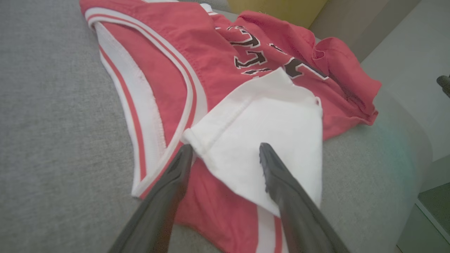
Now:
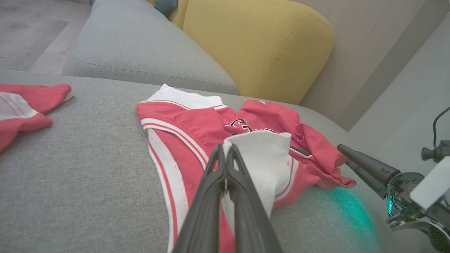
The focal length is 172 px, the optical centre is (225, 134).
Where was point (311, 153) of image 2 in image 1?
[328, 75]
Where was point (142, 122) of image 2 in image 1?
[87, 15]
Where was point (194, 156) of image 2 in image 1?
[169, 63]
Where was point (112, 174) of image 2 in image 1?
[39, 88]
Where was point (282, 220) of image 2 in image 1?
hidden
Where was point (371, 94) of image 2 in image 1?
[388, 22]
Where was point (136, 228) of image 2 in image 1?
[79, 162]
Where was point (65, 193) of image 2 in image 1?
out of view
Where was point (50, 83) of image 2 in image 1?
out of view
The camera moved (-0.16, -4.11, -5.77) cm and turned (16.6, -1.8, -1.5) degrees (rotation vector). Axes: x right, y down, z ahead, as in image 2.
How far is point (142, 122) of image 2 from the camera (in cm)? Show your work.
In image 1: (87, 15)
Lens distortion: too large to triangulate
Depth ≈ 21.1 cm
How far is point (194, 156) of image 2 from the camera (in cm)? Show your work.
In image 1: (169, 63)
Lens distortion: small
Without the rotation = (169, 63) rotated by (-16.6, 1.8, 1.5) degrees = (180, 116)
Parallax in y = 116 − 156 = -40 px
Pixels from centre = 116 − 134 = -18 px
Depth = (focal length × move down − pixels from centre × move ahead) / parallax = (172 × (-4.11) − (-18) × (-5.77)) / (-40) = (-706.92 − 103.86) / (-40) = -810.78 / (-40) = 20.3 cm
